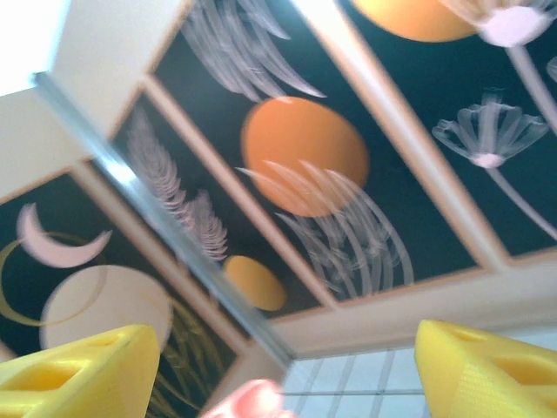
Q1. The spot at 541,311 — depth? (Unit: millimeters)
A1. 533 mm.

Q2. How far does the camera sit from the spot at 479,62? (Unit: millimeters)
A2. I'd estimate 405 mm.

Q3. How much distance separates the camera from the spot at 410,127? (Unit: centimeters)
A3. The camera is 48.4 cm from the spot at 410,127.

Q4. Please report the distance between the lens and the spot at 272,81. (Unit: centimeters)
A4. I'd say 54.5 cm.

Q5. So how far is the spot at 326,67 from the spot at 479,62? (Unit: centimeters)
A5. Just about 19.4 cm.

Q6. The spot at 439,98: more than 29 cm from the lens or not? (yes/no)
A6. yes

